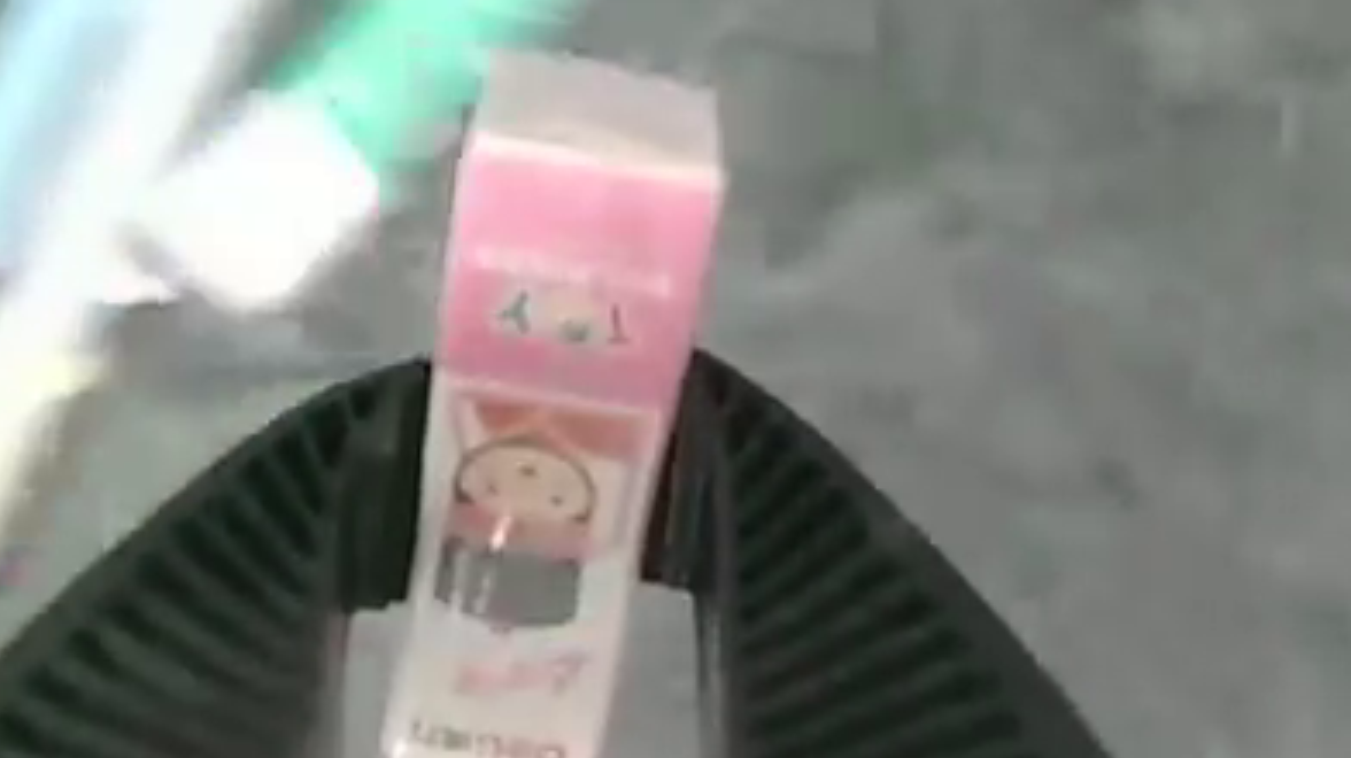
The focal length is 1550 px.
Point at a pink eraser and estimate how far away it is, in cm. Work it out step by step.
Location: (573, 229)
Edge pixels: (426, 437), (657, 475)
Span in the image = √((657 − 426)² + (475 − 437)²) = 234 px
Physical span ≈ 1.8 cm
Distance = focal length × physical span / span in the image = 1550 × 1.8 / 234 = 11.9 cm
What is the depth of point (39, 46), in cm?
18.9
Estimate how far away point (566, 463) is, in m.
0.119
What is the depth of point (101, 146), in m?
0.190
